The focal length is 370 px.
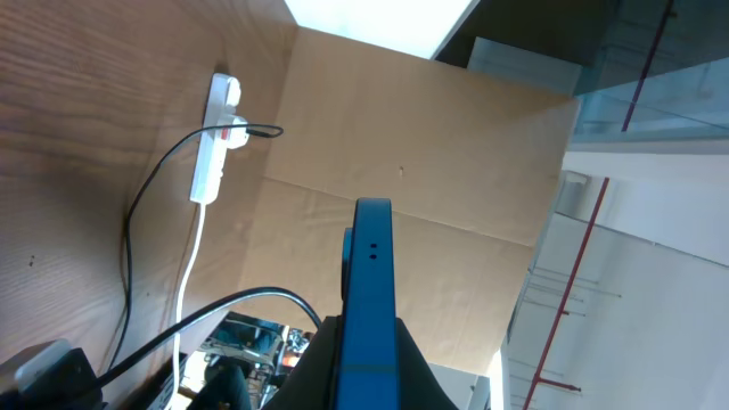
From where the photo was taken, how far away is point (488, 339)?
1058mm

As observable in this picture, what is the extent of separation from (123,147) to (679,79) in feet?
11.32

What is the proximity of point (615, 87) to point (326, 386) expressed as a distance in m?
3.66

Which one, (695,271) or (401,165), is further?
(695,271)

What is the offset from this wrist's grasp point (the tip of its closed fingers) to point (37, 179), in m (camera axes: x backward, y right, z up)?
(-0.202, -0.268, 0.055)

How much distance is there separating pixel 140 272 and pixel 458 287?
794mm

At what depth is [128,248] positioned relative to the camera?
45.4 cm

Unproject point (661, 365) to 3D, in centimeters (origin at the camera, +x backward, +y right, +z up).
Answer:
(-306.9, 245.9, -133.6)

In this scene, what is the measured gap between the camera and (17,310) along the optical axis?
314 mm

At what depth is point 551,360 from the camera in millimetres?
3145

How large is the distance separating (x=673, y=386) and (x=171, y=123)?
13.696ft

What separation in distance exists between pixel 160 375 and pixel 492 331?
2.732 feet

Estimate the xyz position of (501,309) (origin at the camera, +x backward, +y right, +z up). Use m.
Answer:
(-1.044, 0.379, -0.293)

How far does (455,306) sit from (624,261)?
268.9 centimetres

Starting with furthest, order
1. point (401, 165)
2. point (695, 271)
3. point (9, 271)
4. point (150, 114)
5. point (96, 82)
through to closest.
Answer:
point (695, 271) > point (401, 165) > point (150, 114) > point (96, 82) > point (9, 271)

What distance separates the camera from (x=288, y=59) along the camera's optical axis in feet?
3.21

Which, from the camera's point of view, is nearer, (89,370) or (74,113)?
(89,370)

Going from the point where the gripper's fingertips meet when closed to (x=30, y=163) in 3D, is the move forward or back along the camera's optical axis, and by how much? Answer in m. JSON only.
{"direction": "forward", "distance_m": 0.193}

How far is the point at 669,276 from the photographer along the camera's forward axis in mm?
2968

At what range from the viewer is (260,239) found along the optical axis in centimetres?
105.5

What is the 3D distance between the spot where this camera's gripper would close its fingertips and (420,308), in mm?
1004

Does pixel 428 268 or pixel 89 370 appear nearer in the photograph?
pixel 89 370

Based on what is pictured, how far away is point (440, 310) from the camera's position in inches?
41.43

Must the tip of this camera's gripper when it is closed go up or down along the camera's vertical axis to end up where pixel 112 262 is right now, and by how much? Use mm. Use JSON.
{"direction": "down", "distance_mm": 33}

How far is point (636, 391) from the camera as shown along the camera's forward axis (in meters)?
3.12

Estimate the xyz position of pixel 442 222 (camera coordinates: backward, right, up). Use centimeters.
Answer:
(-101.7, 20.5, -4.7)

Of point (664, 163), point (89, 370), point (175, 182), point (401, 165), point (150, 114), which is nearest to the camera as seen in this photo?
point (89, 370)
